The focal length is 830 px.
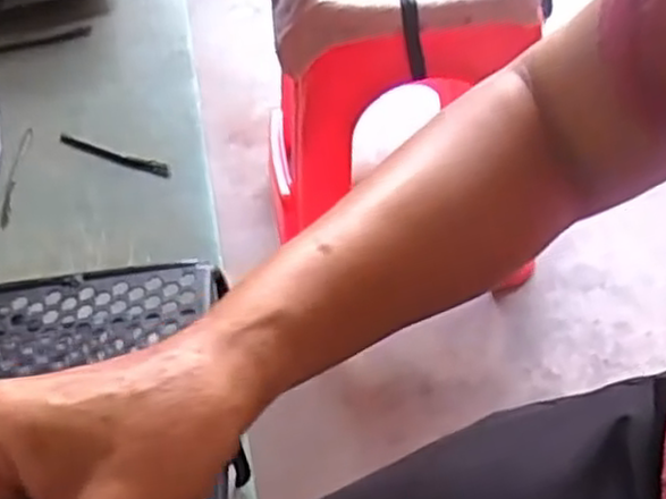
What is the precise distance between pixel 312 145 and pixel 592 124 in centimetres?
73.3

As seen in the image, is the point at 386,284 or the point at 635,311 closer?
the point at 386,284

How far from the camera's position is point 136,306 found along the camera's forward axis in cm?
41.8

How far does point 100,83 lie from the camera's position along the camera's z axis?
0.677 m

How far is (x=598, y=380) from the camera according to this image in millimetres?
1180

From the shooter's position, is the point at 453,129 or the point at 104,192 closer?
the point at 453,129

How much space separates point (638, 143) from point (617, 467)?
0.177m

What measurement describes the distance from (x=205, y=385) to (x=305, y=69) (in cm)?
81.5

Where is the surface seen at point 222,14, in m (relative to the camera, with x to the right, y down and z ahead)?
(-0.240, -0.511, 1.851)

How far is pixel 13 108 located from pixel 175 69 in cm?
13.1

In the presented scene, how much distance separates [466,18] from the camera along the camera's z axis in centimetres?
100.2

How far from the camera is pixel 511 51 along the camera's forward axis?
103.3 centimetres

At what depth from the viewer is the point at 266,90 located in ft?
5.658

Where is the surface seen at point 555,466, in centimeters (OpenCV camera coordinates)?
(12.3, 12.0, 44.9)

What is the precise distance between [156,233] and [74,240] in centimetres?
5.6

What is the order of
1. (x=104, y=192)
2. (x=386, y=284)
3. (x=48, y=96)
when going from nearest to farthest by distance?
(x=386, y=284) < (x=104, y=192) < (x=48, y=96)

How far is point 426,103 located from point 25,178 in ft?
3.539

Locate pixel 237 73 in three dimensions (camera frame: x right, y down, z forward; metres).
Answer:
(-0.196, -0.360, 1.732)

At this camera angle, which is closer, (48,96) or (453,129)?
(453,129)

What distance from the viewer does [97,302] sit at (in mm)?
420

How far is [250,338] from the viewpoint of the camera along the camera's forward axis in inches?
10.57

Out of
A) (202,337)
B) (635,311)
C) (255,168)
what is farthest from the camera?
(255,168)

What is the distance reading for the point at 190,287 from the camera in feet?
1.381
